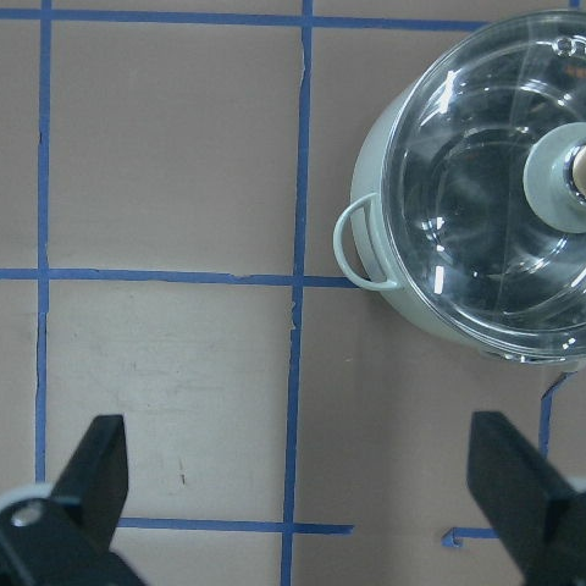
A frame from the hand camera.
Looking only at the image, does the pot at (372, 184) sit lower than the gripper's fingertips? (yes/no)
No
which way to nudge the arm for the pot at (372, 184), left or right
right
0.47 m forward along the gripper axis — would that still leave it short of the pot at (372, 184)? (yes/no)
No
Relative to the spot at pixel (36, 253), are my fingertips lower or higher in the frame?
Lower
